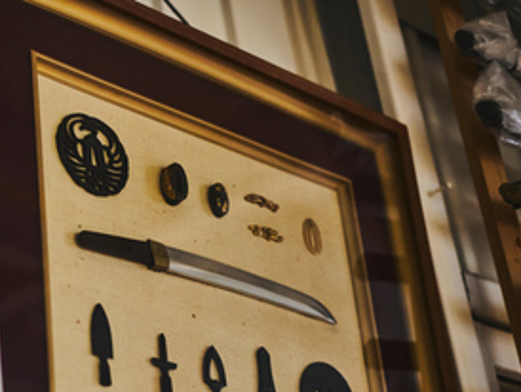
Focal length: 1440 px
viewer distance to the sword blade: 1.3 m
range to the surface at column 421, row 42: 1.8 m
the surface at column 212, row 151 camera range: 1.3 m
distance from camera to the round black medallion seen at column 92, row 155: 1.2 m
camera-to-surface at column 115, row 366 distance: 1.1 m
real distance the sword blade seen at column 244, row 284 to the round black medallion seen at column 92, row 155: 0.2 m
